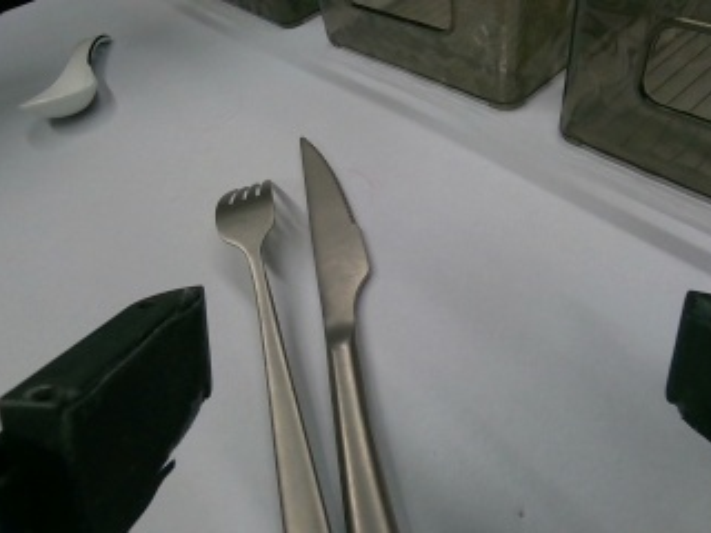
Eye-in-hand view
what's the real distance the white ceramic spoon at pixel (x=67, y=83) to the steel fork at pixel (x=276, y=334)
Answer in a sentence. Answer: The steel fork at pixel (x=276, y=334) lies at a distance from the white ceramic spoon at pixel (x=67, y=83) of about 25.4 cm.
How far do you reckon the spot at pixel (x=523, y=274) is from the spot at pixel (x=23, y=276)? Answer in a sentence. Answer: distance from the spot at pixel (x=523, y=274) to the spot at pixel (x=23, y=276) is roughly 22.1 cm
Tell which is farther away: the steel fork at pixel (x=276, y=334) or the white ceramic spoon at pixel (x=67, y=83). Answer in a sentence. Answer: Looking at the steel fork at pixel (x=276, y=334) and the white ceramic spoon at pixel (x=67, y=83), the one further back is the white ceramic spoon.
